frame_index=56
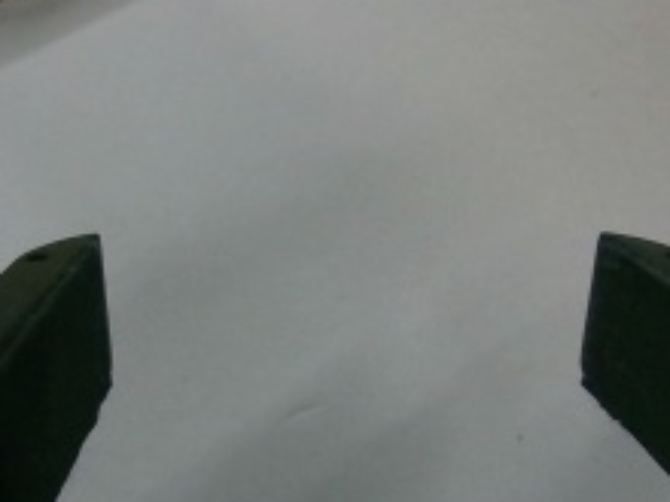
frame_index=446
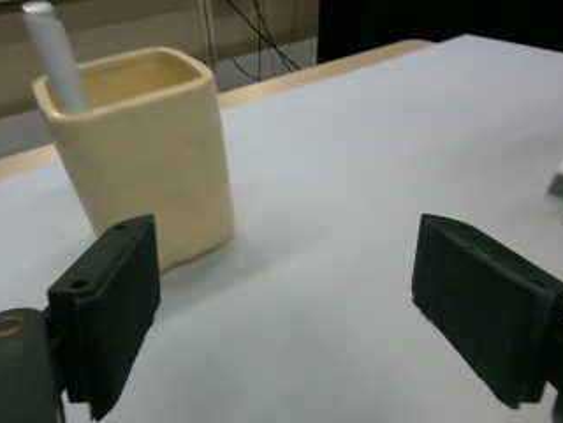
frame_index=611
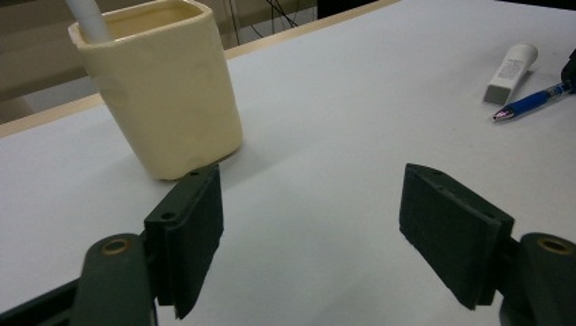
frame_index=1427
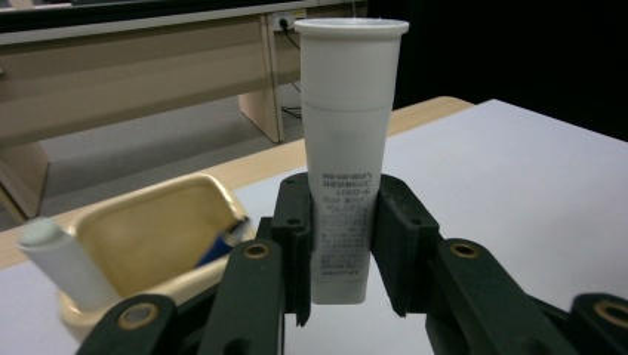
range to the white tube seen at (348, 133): 3in
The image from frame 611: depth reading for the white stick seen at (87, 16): 6in
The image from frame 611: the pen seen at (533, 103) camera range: 10in
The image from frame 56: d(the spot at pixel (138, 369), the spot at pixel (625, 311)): 4in
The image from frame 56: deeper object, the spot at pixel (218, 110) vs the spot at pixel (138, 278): The spot at pixel (218, 110)
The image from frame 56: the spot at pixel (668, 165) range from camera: 7in
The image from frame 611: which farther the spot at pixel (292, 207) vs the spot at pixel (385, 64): The spot at pixel (385, 64)
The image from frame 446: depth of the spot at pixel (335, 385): 7in
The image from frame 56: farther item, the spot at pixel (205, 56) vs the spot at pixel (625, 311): The spot at pixel (205, 56)
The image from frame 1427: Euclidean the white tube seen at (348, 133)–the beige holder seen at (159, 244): 7in
